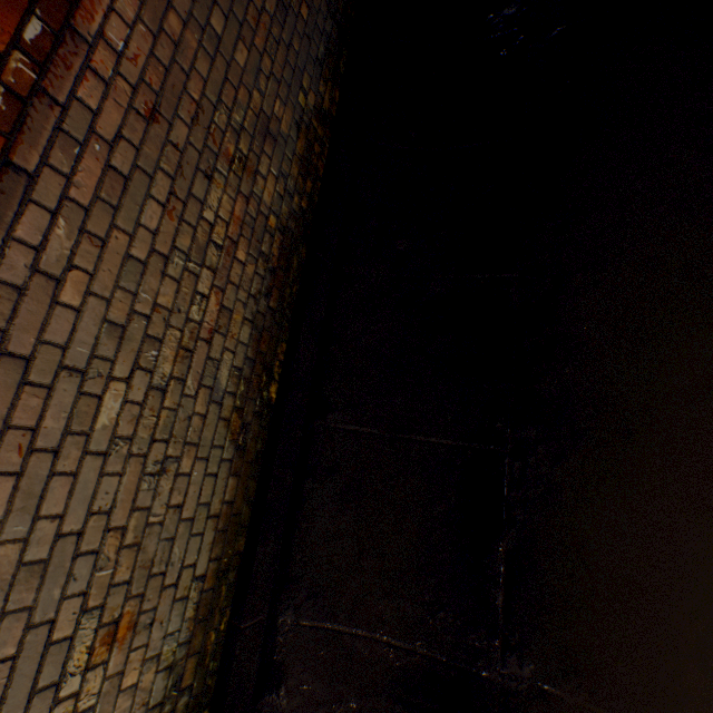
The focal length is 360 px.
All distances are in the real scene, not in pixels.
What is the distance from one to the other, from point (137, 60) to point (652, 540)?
352cm

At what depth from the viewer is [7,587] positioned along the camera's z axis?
1.25 metres

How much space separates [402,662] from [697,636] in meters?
1.55

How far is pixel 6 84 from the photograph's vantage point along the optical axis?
1198 millimetres

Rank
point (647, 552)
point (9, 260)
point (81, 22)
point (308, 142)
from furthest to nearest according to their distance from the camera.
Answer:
point (308, 142), point (647, 552), point (81, 22), point (9, 260)

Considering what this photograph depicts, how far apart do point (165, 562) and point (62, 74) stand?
84.4 inches

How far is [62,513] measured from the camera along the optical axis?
139 centimetres

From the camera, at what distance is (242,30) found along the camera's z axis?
84.3 inches

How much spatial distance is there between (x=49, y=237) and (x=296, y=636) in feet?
8.27

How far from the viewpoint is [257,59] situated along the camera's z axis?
2.26 meters

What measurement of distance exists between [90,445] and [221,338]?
817 mm

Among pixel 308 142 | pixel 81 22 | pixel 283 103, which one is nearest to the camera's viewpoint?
pixel 81 22

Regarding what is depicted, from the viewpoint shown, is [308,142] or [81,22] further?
[308,142]

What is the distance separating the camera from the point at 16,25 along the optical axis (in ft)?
3.99

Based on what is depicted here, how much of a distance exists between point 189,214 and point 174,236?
166mm

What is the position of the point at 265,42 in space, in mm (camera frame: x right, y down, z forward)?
(-591, -2041, 2320)

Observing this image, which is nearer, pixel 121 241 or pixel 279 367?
pixel 121 241

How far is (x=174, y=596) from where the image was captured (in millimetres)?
1833

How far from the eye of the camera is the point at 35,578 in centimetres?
132

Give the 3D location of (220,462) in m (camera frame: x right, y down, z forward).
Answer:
(-0.79, 0.62, 2.08)

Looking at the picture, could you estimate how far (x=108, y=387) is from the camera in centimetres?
152

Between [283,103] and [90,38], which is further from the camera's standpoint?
[283,103]

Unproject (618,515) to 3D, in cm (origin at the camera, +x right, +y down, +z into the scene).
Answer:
(151, 92, 206)
